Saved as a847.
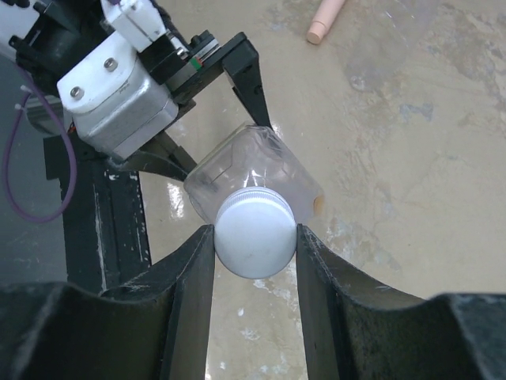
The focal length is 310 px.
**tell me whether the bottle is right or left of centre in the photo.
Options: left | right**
right

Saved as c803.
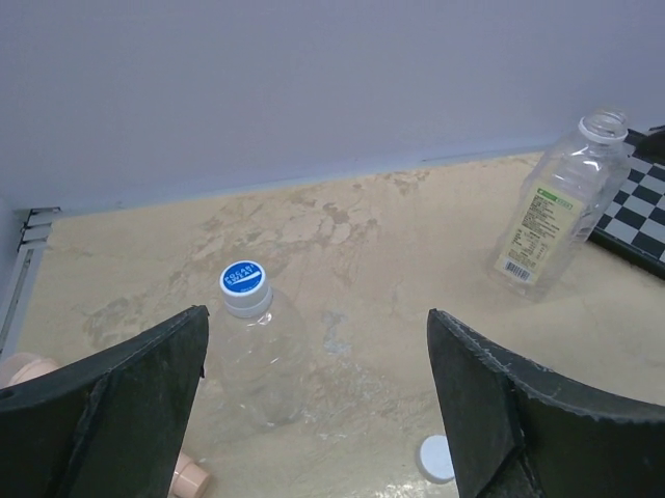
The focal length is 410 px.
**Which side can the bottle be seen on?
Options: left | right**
right

